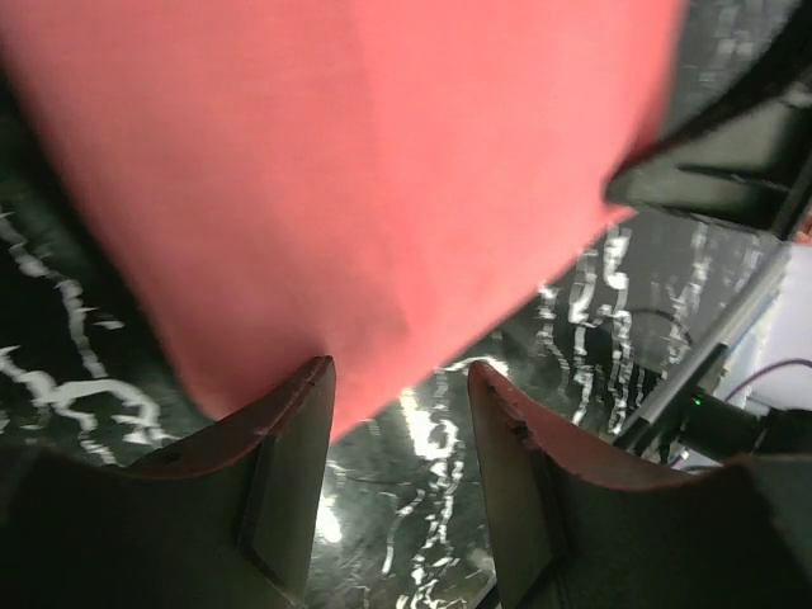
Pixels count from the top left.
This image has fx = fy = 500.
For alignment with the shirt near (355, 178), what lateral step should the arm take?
left 0.013m
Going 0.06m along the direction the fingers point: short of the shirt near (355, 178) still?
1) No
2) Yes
1)
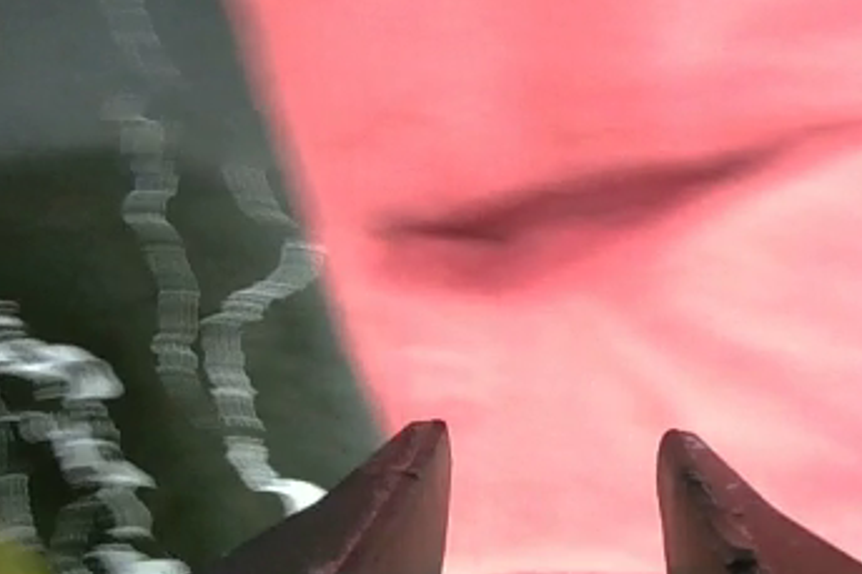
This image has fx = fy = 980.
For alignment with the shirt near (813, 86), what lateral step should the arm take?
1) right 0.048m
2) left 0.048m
1)
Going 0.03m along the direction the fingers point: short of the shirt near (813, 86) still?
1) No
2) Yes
2)
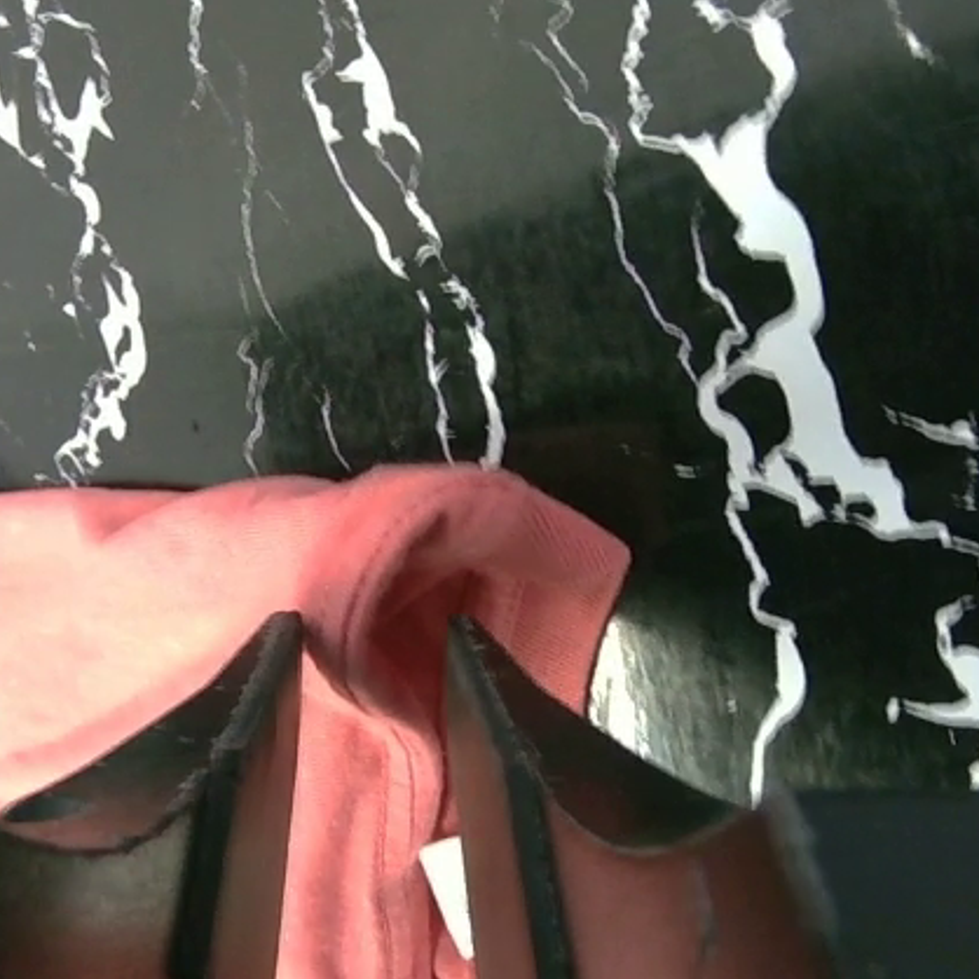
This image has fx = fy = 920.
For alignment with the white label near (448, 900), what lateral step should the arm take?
right 0.015m
